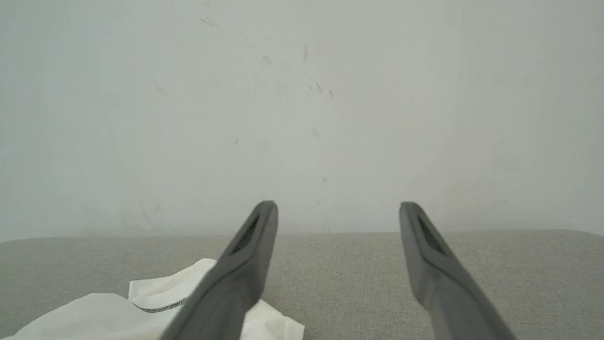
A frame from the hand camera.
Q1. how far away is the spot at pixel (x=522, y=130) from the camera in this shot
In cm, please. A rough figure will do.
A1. The camera is 49 cm from the spot at pixel (x=522, y=130).

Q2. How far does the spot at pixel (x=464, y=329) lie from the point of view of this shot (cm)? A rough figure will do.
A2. Close to 6 cm.

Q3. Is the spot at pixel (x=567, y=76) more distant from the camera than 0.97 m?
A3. no

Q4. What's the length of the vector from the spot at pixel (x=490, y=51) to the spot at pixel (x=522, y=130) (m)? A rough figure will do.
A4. 0.14 m

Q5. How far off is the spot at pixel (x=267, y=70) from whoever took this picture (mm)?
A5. Looks like 536 mm.

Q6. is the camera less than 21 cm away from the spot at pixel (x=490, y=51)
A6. no

